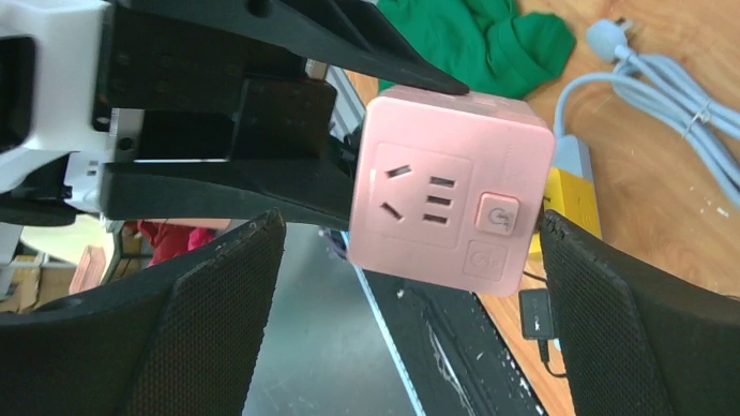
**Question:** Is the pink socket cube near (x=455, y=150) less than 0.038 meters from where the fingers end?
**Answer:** Yes

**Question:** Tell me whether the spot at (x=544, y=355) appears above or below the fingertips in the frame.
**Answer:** Below

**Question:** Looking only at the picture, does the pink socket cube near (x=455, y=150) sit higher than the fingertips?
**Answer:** Yes

